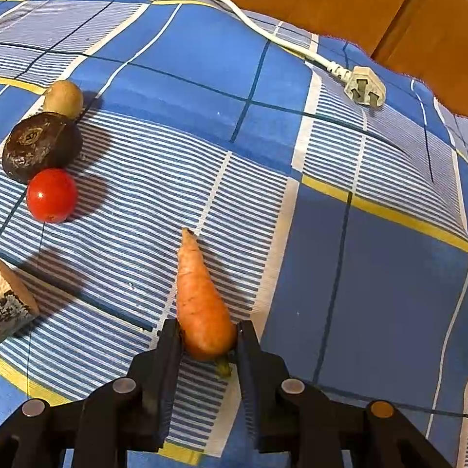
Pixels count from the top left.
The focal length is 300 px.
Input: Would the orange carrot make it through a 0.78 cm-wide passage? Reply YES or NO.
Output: NO
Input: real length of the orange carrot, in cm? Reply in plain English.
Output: Approximately 7 cm.
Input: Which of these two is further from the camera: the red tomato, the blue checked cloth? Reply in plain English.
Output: The blue checked cloth is the more distant one.
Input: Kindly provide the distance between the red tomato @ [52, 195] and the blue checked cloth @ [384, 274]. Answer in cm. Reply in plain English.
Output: About 18 cm apart.
